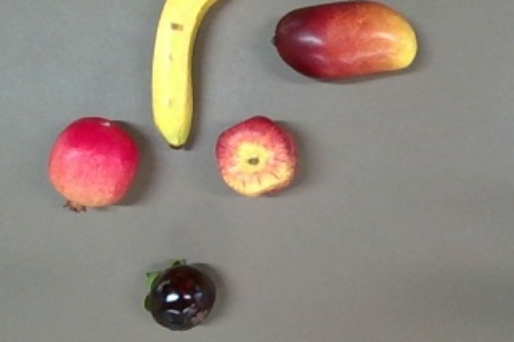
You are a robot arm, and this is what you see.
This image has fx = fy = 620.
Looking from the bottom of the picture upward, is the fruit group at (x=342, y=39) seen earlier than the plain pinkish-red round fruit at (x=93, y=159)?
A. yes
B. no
B
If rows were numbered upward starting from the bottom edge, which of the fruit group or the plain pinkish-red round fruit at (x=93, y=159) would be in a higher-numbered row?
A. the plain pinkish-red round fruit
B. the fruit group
B
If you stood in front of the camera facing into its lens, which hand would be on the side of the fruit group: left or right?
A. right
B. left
B
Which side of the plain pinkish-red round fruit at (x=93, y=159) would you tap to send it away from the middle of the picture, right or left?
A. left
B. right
B
